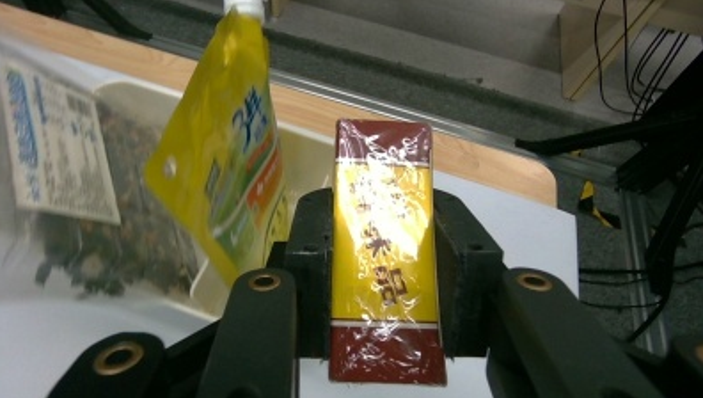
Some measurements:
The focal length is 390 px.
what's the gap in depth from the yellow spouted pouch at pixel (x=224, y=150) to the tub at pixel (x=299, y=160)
by 14.1 centimeters
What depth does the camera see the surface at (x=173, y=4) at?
The surface at (x=173, y=4) sits about 142.9 centimeters away.
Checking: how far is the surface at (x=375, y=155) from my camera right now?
The surface at (x=375, y=155) sits about 9.8 centimeters away.
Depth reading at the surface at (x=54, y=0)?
131.0 centimeters.
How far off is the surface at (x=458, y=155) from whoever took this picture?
It's 44.8 centimeters away.
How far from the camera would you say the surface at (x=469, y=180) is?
Estimated at 43.1 centimeters.
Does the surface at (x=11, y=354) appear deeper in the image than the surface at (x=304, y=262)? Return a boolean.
true
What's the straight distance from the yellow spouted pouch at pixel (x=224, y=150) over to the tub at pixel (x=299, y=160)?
Somewhere around 14.2 centimeters.
